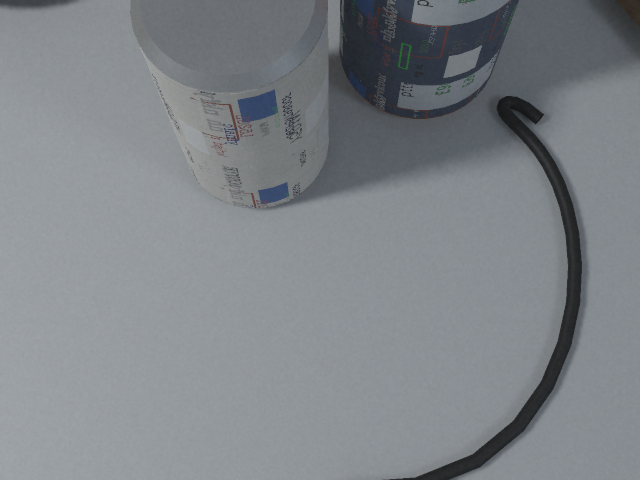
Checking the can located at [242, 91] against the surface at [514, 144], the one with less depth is the can located at [242, 91].
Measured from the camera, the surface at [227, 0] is 28.6 centimetres away.
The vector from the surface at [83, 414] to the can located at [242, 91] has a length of 16.7 centimetres.
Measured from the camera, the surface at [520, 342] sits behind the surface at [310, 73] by 7.7 centimetres.
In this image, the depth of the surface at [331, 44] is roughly 41.8 centimetres.
